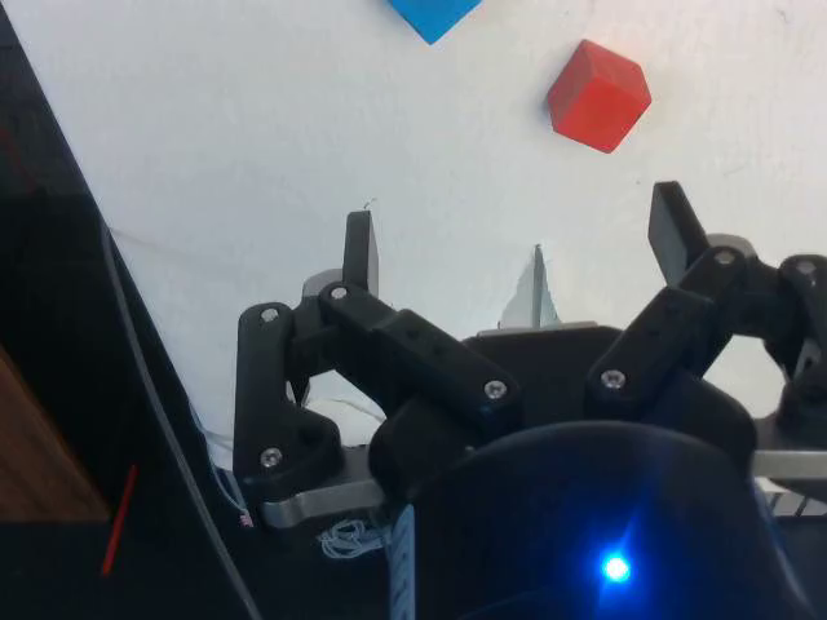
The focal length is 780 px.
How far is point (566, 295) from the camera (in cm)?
74.8
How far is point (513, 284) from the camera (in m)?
0.740
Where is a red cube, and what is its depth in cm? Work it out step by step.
Pixel: (598, 97)
Edges: (573, 139), (624, 58)
Apparent span = √((624 - 573)² + (139 - 58)²) = 96 px
Actual span ≈ 6.6 cm
Depth = focal length · actual span / apparent span = 780 · 6.6 / 96 = 53.6 cm
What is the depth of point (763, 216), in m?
0.673
